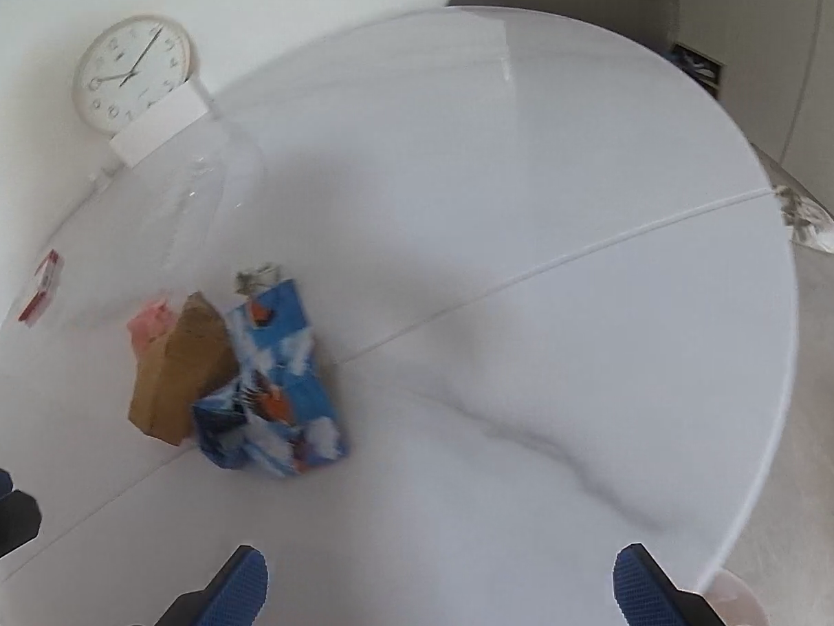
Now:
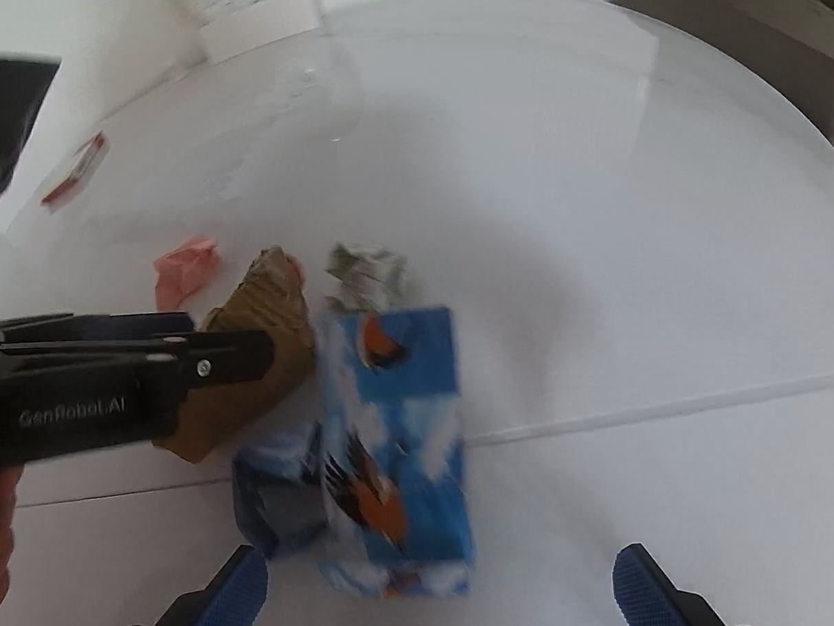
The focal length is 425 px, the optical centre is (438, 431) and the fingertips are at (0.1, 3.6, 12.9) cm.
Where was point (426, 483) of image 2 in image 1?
[296, 378]
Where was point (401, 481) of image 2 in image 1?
[283, 383]
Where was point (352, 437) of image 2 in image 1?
[255, 371]
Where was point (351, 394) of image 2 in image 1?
[252, 348]
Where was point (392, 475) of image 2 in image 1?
[279, 381]
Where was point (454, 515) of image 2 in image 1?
[315, 390]
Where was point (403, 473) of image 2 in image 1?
[284, 378]
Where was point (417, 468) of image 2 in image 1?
[290, 372]
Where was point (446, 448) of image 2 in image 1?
[304, 355]
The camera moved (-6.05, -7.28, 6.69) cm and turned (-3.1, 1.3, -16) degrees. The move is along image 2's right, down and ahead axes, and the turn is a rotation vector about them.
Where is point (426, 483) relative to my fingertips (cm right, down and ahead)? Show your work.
Match in image 1: (296, 378)
Lens distortion: small
With the camera's turn undone = (296, 378) rotated by (3.1, -1.3, 16) degrees = (308, 315)
Parallax in y = 315 − 483 = -168 px
Pixels from centre = 315 − 431 = -116 px
Depth = (focal length × move down − pixels from centre × move ahead) ÷ parallax = (425 × (-7.28) − (-116) × 6.69) ÷ (-168) = (-3094 − (-776.04)) ÷ (-168) = -2317.96 ÷ (-168) = 13.8 cm
Right of the camera = (x − centre x) × depth ÷ focal length = (426 − 438) × 13.8 ÷ 425 = -0.4 cm
Down from the camera = (y − centre y) × depth ÷ focal length = (483 − 431) × 13.8 ÷ 425 = 1.7 cm
From the fingertips = (right, down, depth) − fingertips = (-0.4, 1.7, 13.8) − (0.1, 3.6, 12.9) = (-0.5, -1.9, 0.9) cm
Between the fingers? maybe
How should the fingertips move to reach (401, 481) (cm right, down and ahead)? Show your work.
Match in image 1: (283, 383)
Lens distortion: small
With the camera's turn undone = (283, 383) rotated by (3.1, -1.3, 16) degrees = (293, 316)
Parallax in y = 316 − 481 = -165 px
Pixels from centre = 316 − 431 = -115 px
Depth = (focal length × move down − pixels from centre × move ahead) ÷ parallax = (425 × (-7.28) − (-115) × 6.69) ÷ (-165) = (-3094 − (-769.35)) ÷ (-165) = -2324.65 ÷ (-165) = 14.1 cm
Right of the camera = (x − centre x) × depth ÷ focal length = (401 − 438) × 14.1 ÷ 425 = -1.2 cm
Down from the camera = (y − centre y) × depth ÷ focal length = (481 − 431) × 14.1 ÷ 425 = 1.7 cm
From the fingertips = (right, down, depth) − fingertips = (-1.2, 1.7, 14.1) − (0.1, 3.6, 12.9) = (-1.3, -1.9, 1.2) cm
Between the fingers? no
